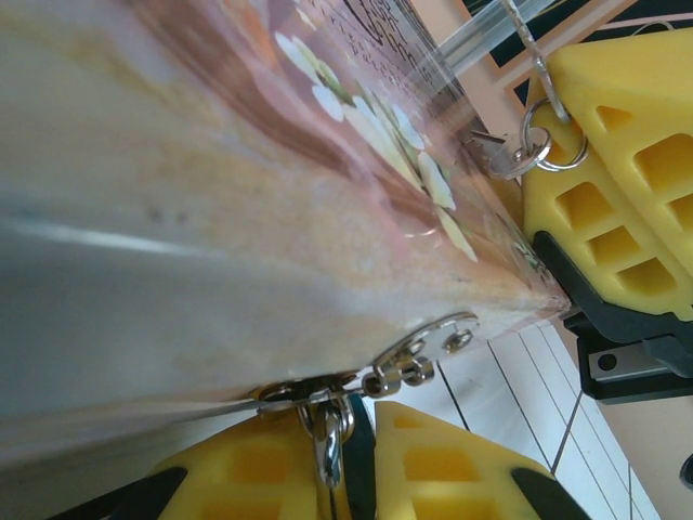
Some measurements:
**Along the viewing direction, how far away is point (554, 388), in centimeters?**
roughly 40.8 cm

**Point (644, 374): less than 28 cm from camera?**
yep

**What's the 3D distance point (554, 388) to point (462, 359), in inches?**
roughly 7.9 in

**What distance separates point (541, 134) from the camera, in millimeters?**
roughly 92 mm

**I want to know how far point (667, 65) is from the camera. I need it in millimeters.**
roughly 83 mm

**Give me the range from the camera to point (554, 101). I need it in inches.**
roughly 3.5 in

